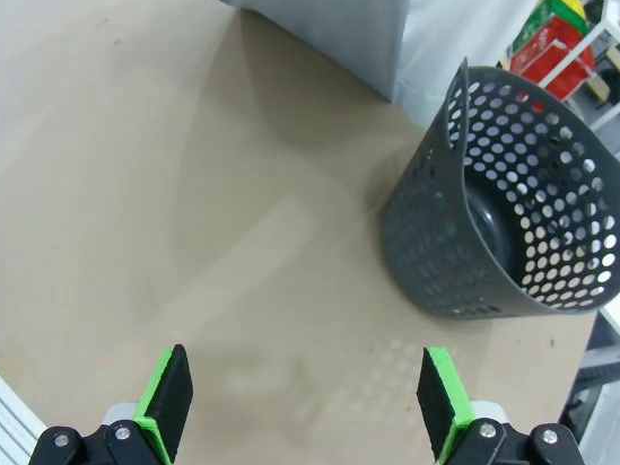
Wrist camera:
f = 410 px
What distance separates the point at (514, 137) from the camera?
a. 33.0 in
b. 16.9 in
b.
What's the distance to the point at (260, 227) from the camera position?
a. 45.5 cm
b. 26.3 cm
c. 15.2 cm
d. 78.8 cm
a.
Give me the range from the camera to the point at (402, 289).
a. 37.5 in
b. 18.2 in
b.
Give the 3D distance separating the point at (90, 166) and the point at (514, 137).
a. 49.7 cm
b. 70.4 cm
a.
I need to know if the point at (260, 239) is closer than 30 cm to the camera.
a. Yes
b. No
b.
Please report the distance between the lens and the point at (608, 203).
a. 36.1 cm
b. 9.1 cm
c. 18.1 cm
a.
